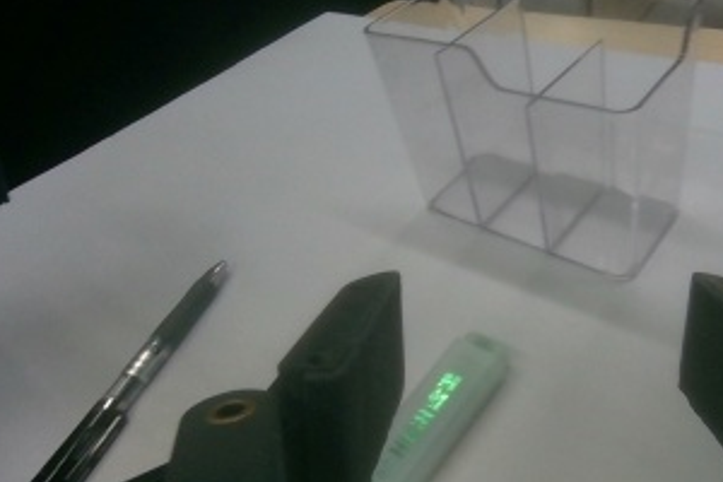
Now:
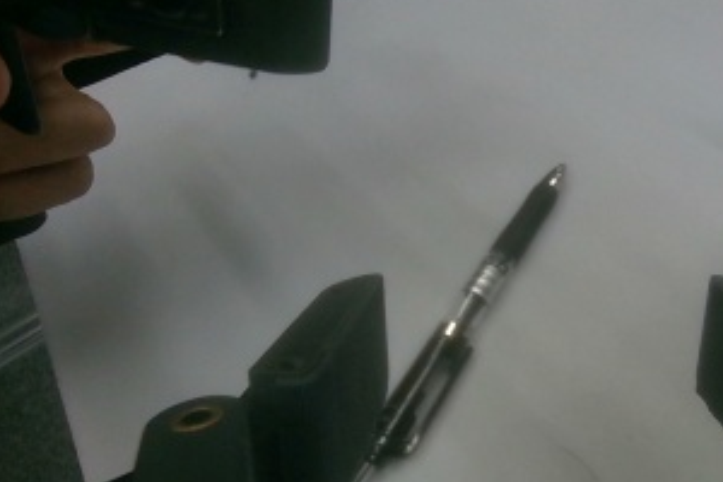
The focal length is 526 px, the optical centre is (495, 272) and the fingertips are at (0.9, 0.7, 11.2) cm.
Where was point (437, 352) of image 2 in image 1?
[92, 424]
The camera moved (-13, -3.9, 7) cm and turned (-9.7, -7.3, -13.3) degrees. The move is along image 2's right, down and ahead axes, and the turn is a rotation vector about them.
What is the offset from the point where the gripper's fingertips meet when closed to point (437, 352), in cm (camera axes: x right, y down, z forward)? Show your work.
Same point in image 1: (92, 424)
Lens distortion: small
Corrected for the turn = (92, 424) rotated by (9.7, 7.3, 13.3) degrees = (184, 245)
Parallax in x = 184 - 437 = -253 px
Pixels from centre = 184 - 495 = -311 px
Depth = (focal length * move right - pixels from centre * move ahead) / parallax = (526 * (-13) - (-311) * 7) / (-253) = (-6838 - (-2177)) / (-253) = -4661 / (-253) = 18.4 cm
Right of the camera = (x - centre x) * depth / focal length = (437 - 495) * 18.4 / 526 = -2.0 cm
Down from the camera = (y - centre y) * depth / focal length = (352 - 272) * 18.4 / 526 = 2.8 cm
From the fingertips = (right, down, depth) - fingertips = (-2.0, 2.8, 18.4) - (0.9, 0.7, 11.2) = (-2.9, 2.1, 7.2) cm
If I closed now, would that point be between the fingertips? no
